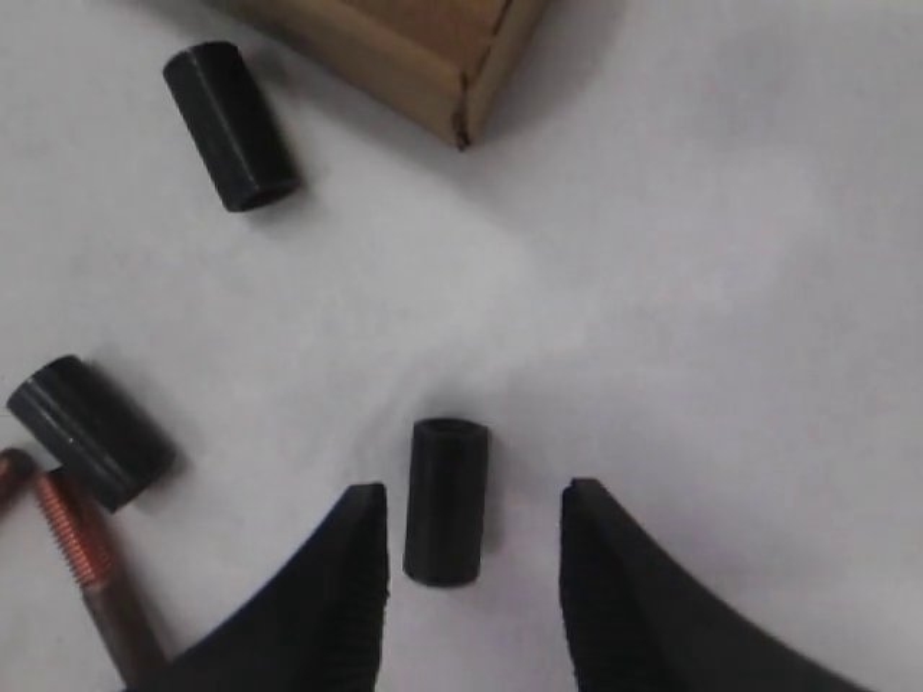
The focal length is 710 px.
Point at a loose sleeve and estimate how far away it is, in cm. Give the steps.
Position in the image: (444, 492)
Endpoints: (440, 587), (452, 419)
Span in the image = √((452 − 440)² + (587 − 419)²) = 168 px
True span ≈ 3.8 cm
Distance = focal length × true span / span in the image = 710 × 3.8 / 168 = 16.1 cm
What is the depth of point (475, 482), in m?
0.164
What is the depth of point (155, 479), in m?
0.169
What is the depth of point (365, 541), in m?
0.101
